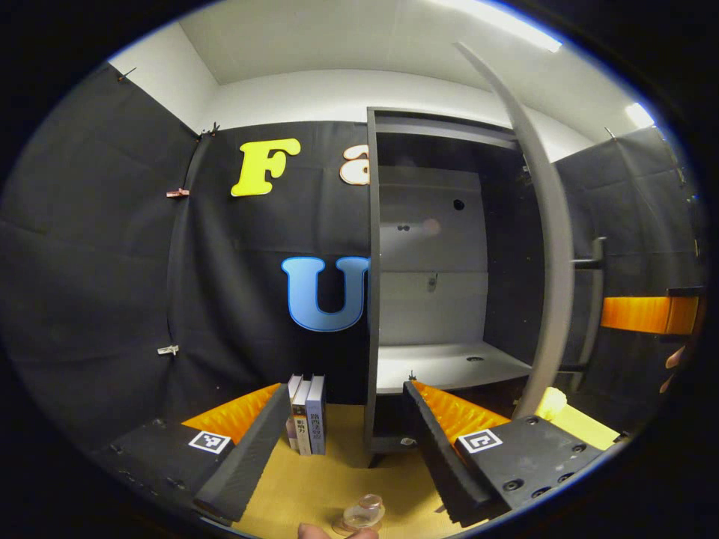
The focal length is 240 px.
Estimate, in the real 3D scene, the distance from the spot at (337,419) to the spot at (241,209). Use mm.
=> ~970 millimetres
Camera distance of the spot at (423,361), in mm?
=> ~526 millimetres
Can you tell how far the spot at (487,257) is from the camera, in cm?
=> ~68 centimetres
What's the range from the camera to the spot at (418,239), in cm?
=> ~68 centimetres
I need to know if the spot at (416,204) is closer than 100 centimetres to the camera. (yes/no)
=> yes
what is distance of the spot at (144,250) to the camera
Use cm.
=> ~59 centimetres
